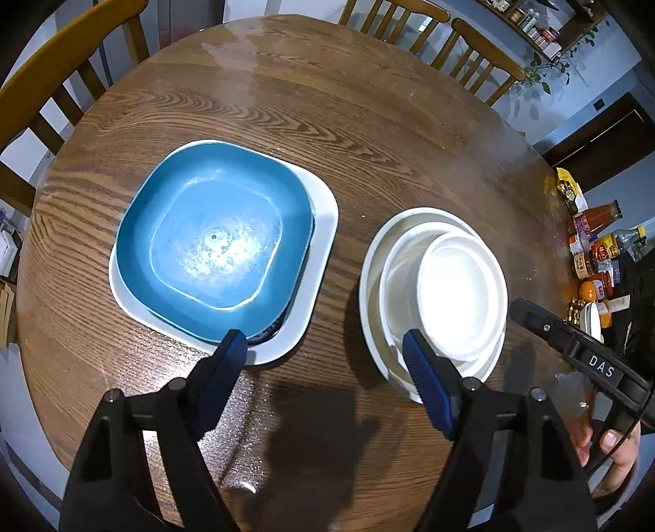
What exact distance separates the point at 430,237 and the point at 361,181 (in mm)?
104

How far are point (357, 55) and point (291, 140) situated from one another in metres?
0.276

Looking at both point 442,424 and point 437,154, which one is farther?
point 437,154

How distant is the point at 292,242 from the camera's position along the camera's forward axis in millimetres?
164

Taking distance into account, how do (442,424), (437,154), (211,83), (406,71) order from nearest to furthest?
1. (442,424)
2. (211,83)
3. (437,154)
4. (406,71)

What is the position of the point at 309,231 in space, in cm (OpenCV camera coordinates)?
(-1.2, -2.3, 15.8)

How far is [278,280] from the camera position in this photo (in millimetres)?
159

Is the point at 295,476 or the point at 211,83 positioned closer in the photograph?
the point at 295,476

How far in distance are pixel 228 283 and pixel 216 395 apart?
0.092 m

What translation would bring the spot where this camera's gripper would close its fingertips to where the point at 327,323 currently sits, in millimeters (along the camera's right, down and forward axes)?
(-1, 7, 55)

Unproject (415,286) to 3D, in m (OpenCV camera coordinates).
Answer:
(0.047, 0.011, 0.132)

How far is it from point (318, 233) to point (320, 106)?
175 mm

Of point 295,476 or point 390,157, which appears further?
point 390,157

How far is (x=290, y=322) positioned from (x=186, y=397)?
0.092 meters

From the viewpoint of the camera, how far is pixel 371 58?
328mm

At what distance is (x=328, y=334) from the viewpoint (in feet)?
0.601

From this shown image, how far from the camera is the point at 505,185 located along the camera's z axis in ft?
1.094

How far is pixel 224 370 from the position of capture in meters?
0.088

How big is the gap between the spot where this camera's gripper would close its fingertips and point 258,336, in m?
0.042

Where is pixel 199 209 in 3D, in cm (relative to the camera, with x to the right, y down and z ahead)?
(-9.5, -4.2, 16.2)

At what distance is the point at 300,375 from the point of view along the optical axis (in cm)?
16.9

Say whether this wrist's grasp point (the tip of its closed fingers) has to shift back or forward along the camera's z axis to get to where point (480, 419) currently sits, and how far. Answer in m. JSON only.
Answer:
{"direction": "back", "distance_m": 0.077}

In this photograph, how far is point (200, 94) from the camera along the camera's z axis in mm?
207

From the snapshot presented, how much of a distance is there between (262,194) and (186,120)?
139mm

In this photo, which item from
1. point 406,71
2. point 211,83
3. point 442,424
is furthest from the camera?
point 406,71

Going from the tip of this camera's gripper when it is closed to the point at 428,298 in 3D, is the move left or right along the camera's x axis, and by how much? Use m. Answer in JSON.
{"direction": "right", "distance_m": 0.061}

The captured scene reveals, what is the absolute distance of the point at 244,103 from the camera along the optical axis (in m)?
0.219
